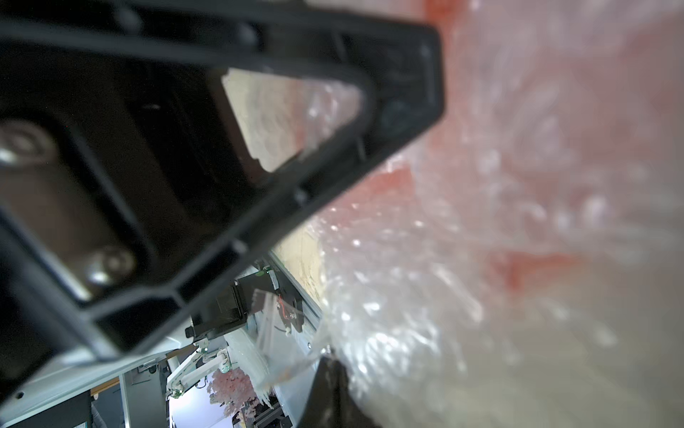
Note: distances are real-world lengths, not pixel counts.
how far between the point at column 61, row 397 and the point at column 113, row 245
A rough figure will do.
Approx. 16 inches
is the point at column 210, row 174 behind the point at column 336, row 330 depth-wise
No
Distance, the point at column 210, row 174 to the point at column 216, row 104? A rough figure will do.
Approx. 1 inch
